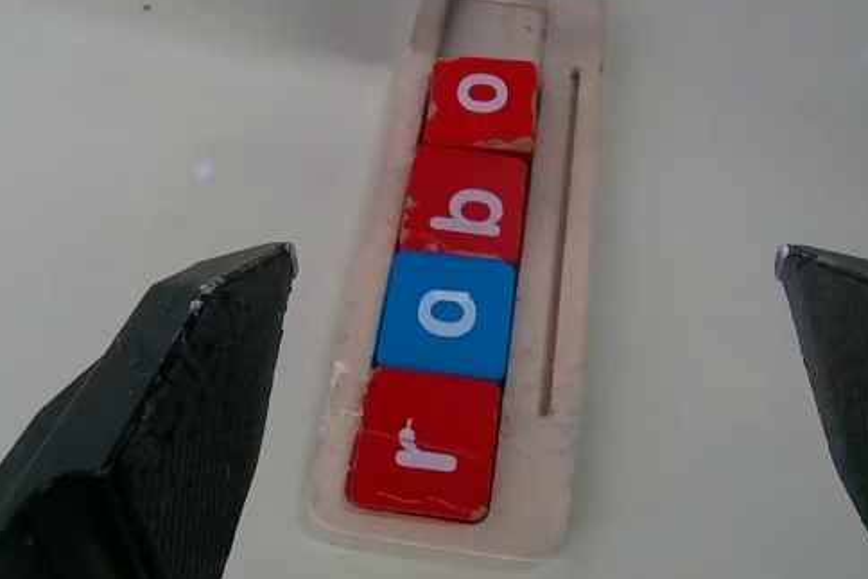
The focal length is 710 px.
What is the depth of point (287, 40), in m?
0.222
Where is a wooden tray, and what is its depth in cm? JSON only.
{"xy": [572, 375], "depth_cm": 17.1}
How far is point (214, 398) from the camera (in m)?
0.074
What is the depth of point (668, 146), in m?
0.207
